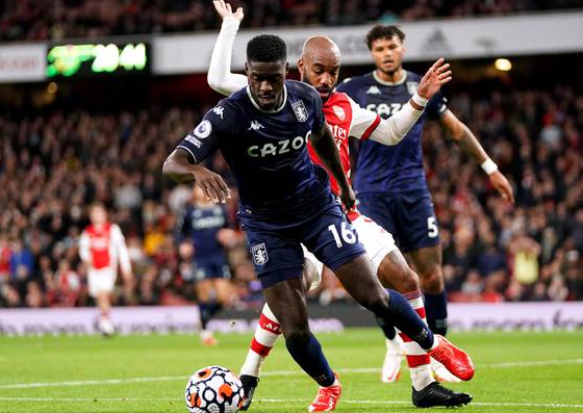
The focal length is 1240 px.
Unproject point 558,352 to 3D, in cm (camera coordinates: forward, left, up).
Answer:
(1485, -319, -174)

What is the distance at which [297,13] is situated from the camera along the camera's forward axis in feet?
95.4

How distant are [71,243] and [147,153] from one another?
4.51m

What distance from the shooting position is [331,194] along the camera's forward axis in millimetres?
8156

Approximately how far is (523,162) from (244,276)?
623 centimetres

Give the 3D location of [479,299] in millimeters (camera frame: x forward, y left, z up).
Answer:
(21726, -3284, -1619)

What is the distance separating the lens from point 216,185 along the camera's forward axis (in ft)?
21.4

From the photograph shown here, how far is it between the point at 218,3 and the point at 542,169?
1686cm

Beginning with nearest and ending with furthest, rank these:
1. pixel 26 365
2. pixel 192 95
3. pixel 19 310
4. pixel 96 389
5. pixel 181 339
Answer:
1. pixel 96 389
2. pixel 26 365
3. pixel 181 339
4. pixel 19 310
5. pixel 192 95

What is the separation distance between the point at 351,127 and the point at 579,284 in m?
12.9

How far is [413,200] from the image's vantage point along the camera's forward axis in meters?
10.8

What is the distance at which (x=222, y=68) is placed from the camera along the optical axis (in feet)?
27.9

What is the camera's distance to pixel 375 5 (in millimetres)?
28764

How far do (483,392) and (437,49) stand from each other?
18465 mm

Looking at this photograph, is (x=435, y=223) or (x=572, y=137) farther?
(x=572, y=137)

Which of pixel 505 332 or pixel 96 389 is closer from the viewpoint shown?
pixel 96 389

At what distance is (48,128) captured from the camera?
32.5 metres

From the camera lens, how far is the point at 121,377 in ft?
39.0

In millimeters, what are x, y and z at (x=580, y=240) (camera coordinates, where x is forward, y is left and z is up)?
(21588, -5015, -596)

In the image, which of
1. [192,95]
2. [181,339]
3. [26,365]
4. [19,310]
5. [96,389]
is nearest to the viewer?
[96,389]

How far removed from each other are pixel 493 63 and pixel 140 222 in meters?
9.94

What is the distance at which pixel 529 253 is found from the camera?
70.6 feet

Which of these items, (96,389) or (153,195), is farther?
(153,195)
